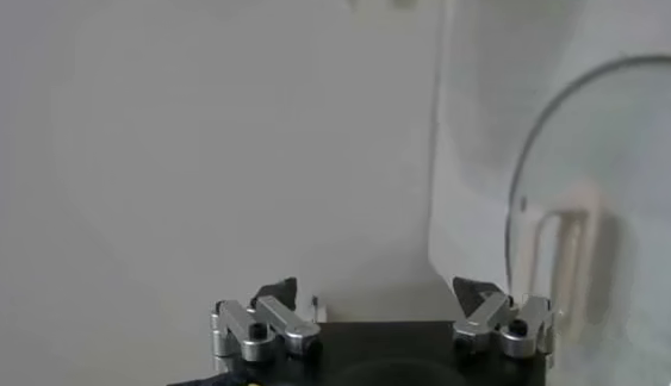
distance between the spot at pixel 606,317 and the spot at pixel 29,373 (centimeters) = 97.6
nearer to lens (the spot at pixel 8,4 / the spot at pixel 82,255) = spot at pixel 8,4
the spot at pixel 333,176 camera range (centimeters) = 70.6
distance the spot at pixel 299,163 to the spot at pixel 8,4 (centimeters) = 50.1
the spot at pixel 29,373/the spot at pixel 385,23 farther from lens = spot at pixel 29,373
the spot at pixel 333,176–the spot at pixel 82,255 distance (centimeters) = 47.6
